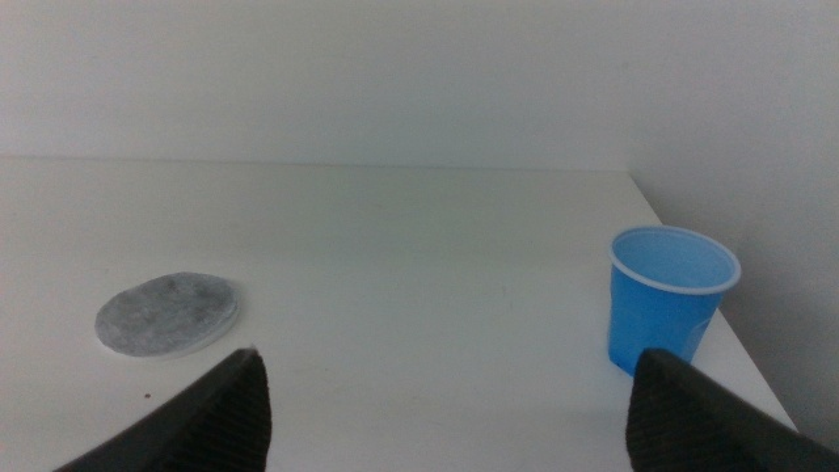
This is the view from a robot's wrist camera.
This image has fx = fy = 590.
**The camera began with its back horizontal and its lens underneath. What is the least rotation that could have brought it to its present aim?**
61 deg

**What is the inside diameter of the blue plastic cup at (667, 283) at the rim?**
60 mm

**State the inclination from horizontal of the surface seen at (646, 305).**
84 deg

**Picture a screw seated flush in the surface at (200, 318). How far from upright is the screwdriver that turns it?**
1 deg

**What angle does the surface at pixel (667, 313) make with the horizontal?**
86 deg

